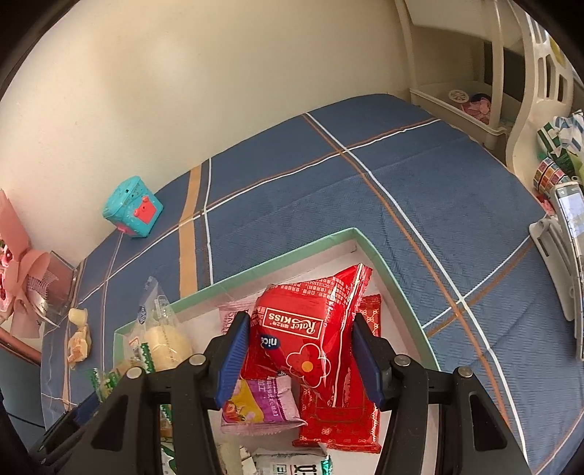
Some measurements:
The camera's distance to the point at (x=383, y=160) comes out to 23.8 centimetres.
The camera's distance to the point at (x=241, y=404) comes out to 11.6 centimetres.
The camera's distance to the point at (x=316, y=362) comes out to 9.2 centimetres.
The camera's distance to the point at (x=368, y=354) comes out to 8.0 centimetres.
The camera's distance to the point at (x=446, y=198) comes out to 18.7 centimetres.
